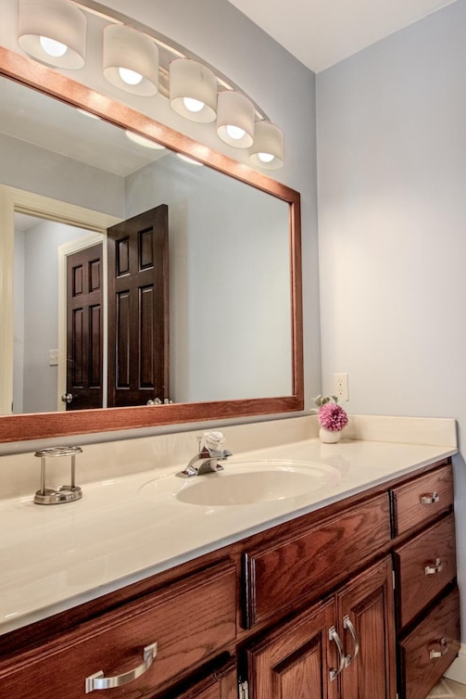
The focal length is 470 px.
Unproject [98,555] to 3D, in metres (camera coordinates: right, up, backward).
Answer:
(-0.20, -0.31, -0.71)

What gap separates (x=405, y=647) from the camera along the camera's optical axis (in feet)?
4.26

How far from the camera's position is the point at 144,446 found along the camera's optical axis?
1.36 meters

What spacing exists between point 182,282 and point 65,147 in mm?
507

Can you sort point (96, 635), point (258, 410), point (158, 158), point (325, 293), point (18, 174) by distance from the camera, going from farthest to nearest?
point (325, 293) > point (258, 410) > point (158, 158) > point (18, 174) > point (96, 635)

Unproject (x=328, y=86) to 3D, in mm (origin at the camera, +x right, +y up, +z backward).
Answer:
(431, 1182, -2154)

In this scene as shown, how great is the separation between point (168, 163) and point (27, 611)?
1315mm

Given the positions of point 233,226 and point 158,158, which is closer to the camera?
point 158,158

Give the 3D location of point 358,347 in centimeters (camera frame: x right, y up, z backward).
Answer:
(53, 1, -199)

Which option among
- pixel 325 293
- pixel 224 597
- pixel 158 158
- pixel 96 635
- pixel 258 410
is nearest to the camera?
pixel 96 635

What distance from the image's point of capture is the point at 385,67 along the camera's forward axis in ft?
6.47

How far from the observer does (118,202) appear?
138cm

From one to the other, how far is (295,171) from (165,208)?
0.78m

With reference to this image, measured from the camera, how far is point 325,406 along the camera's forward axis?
1.85 m

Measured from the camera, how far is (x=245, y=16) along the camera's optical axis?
184cm

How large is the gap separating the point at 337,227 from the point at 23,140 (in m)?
1.32

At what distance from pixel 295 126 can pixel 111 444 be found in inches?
61.6

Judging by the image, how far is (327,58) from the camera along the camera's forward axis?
6.91 ft

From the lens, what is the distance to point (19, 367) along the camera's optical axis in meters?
1.16

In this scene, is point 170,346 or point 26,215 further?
point 170,346

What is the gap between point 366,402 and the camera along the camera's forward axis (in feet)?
6.41

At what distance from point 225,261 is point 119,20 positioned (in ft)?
2.54

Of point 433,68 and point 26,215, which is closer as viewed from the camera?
point 26,215
